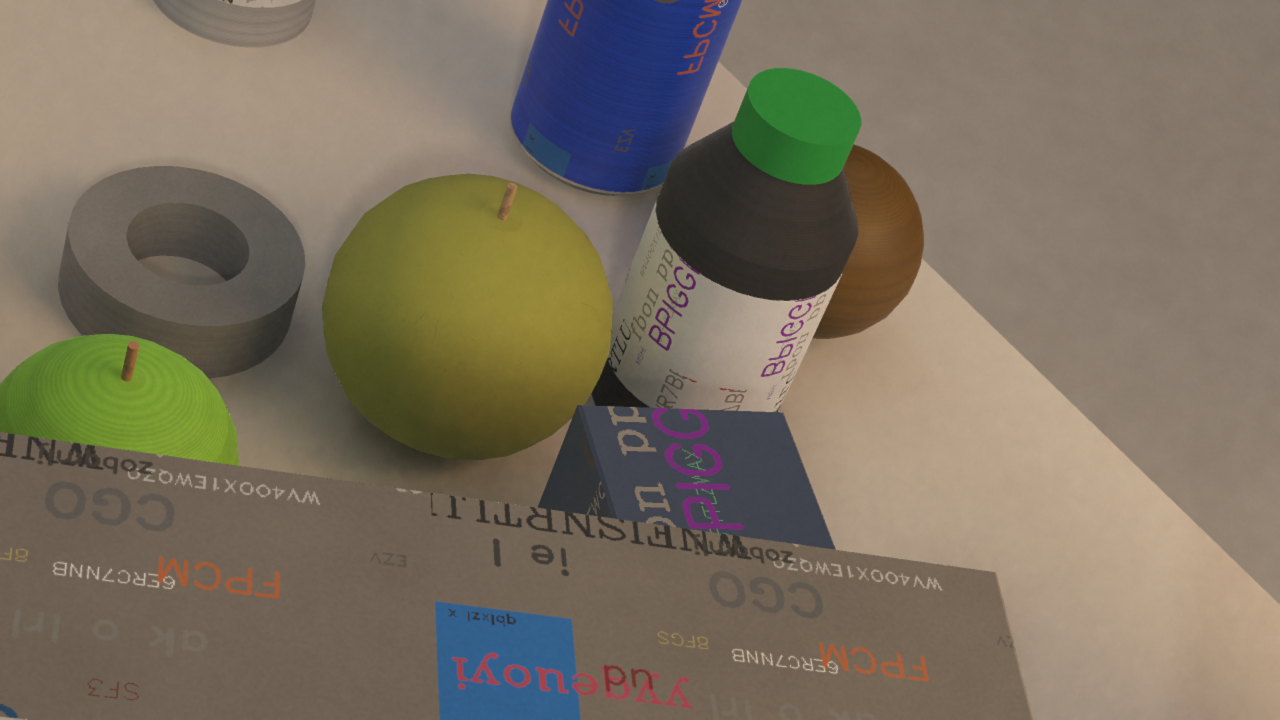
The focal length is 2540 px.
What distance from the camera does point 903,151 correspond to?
1945mm

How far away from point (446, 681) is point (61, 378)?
23.3 centimetres

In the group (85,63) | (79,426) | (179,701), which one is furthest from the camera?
(85,63)

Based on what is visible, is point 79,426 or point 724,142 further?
point 724,142

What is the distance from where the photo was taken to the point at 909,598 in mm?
400

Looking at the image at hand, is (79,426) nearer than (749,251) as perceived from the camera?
Yes

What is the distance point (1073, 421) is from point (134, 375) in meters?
0.299

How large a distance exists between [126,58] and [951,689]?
1.397 ft

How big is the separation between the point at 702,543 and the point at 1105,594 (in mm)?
325

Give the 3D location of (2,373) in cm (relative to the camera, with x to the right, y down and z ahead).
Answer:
(-15.9, 0.3, 63.5)

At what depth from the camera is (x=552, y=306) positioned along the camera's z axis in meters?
0.621

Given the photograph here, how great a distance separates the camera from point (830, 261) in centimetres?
64.5

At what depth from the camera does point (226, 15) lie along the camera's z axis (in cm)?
75.1

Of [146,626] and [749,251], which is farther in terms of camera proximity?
[749,251]

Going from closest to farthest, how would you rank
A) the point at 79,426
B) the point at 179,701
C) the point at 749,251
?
the point at 179,701 → the point at 79,426 → the point at 749,251

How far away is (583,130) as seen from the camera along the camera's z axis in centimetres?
73.9

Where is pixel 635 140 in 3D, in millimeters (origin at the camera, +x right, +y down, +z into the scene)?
(-1, -64, 741)

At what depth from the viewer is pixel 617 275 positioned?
2.408 ft

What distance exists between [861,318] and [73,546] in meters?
0.385

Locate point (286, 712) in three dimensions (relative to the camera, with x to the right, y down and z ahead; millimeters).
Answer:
(-48, 48, 348)

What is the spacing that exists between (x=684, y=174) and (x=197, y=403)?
0.144 metres

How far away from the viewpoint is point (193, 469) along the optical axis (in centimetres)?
37.5

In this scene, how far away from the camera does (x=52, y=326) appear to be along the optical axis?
652 mm
